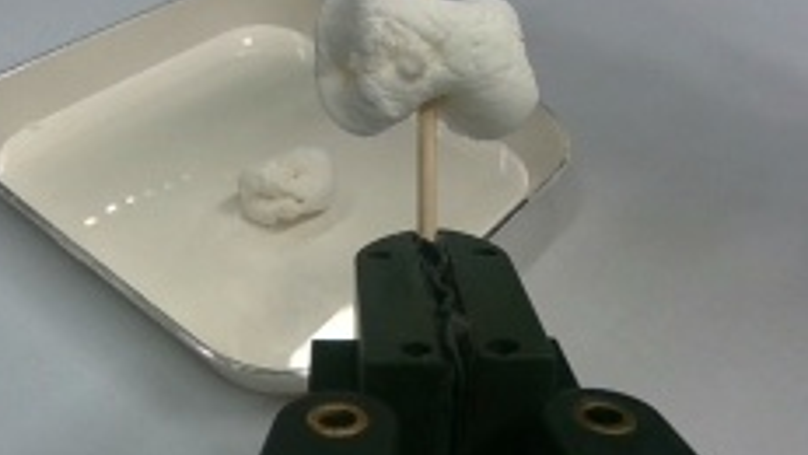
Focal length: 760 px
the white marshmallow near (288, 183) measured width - 0.020 metres.
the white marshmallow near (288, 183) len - 0.028 metres.
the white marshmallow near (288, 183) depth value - 0.224 metres.
